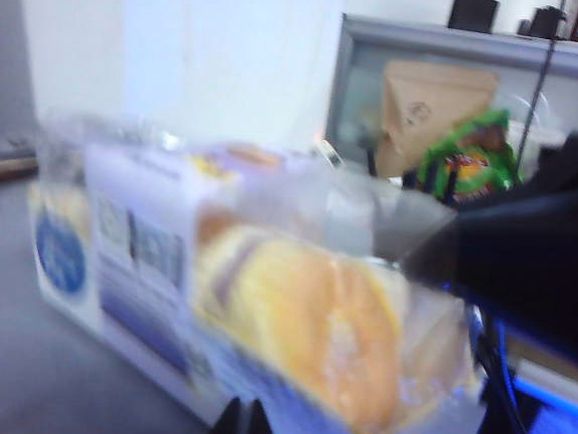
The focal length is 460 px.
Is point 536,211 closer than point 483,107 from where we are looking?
Yes

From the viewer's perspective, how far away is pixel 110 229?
0.127 meters

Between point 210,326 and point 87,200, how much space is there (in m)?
0.052

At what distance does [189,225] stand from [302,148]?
0.806 metres

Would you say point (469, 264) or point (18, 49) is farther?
point (18, 49)

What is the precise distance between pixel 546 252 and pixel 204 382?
0.336 feet

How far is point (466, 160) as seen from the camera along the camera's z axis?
80.5cm

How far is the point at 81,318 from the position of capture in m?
0.154

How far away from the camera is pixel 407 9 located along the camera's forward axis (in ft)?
4.822

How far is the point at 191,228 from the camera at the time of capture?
11.2 centimetres

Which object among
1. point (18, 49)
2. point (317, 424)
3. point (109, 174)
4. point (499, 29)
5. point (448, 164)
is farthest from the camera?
point (499, 29)

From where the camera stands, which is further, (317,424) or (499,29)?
(499,29)

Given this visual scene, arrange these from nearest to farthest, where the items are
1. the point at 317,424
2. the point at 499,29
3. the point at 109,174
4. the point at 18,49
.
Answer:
the point at 317,424 → the point at 109,174 → the point at 18,49 → the point at 499,29

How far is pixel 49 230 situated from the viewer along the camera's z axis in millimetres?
146

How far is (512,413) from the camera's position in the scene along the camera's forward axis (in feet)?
1.856

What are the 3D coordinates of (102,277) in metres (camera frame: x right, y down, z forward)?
(-0.055, 0.018, 0.136)

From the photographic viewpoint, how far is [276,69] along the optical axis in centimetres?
75.0

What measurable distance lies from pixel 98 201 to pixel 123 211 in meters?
0.010

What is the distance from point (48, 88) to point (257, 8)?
1.085ft

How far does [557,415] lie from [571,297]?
535mm

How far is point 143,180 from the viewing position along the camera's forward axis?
11.7 centimetres

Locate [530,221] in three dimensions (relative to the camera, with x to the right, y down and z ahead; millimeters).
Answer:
(69, 1, 131)

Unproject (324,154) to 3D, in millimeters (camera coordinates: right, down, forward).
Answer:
(72, -126, 919)
